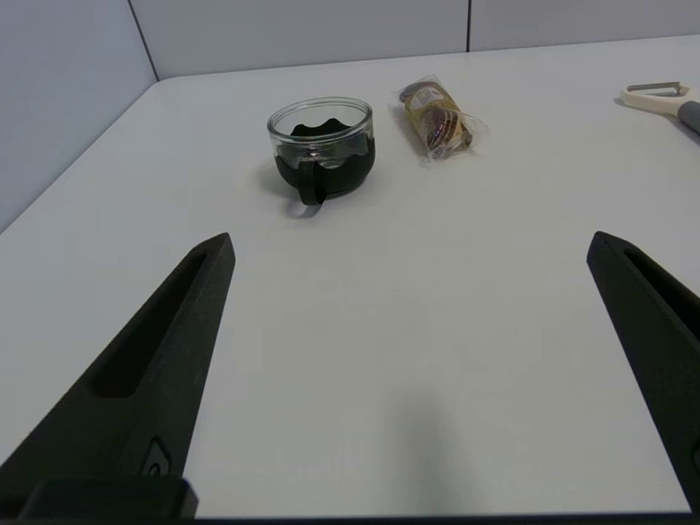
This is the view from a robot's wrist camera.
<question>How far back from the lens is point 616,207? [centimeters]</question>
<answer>30.4</answer>
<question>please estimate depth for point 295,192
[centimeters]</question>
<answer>36.7</answer>
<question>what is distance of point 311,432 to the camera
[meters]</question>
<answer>0.207</answer>
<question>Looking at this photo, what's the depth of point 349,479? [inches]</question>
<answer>7.4</answer>
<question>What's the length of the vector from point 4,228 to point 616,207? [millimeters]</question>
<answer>451</answer>
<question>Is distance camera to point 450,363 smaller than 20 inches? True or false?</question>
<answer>true</answer>
